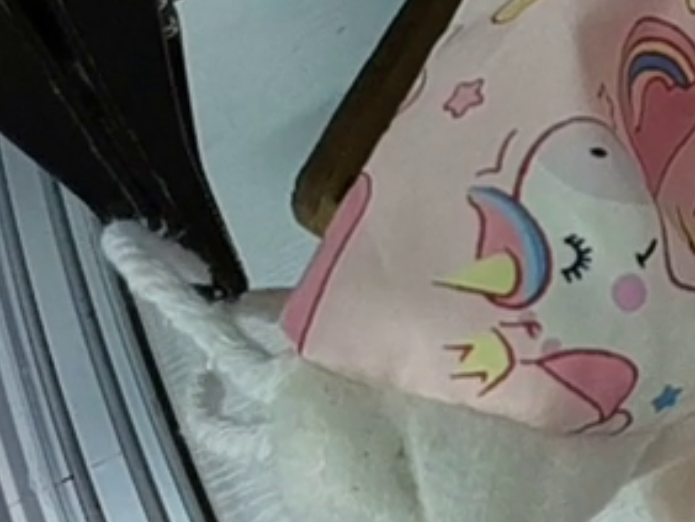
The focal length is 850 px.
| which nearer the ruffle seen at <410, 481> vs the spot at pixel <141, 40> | The ruffle seen at <410, 481>. |
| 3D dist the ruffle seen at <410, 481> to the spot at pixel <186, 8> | 355 mm. |
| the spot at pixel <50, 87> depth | 157 mm. |
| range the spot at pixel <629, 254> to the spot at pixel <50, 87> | 113 mm. |
